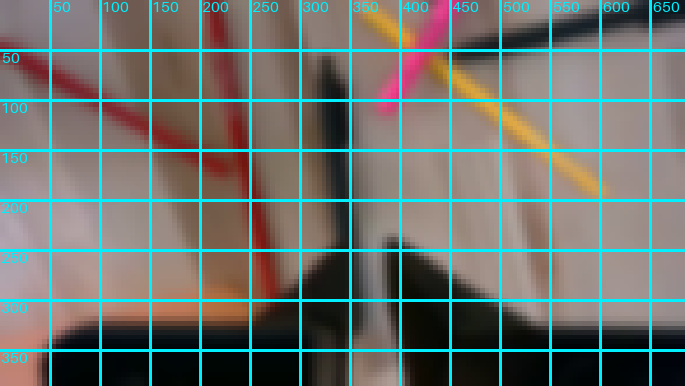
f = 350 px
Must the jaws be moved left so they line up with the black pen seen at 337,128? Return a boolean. true
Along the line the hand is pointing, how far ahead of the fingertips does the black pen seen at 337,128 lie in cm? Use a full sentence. In the gripper's forward direction, the gap from the tips to the black pen seen at 337,128 measures 7.5 cm.
